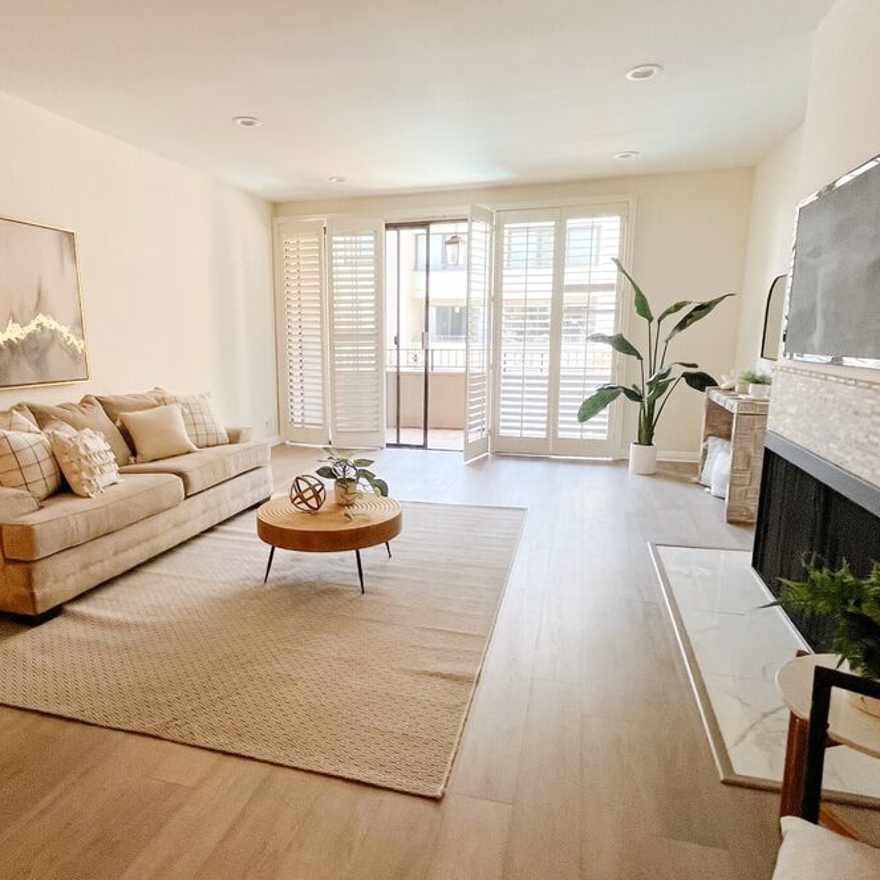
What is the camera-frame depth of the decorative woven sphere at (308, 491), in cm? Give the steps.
Opposite edges: (308, 474), (308, 513)
Real span parallel to the image plane ≈ 20.9 cm
Span in pixels = 513 - 474 = 39 px
Focal length ≈ 600 px
Depth = focal length · real span / span in pixels = 600 · 20.9 / 39 = 321.5 cm
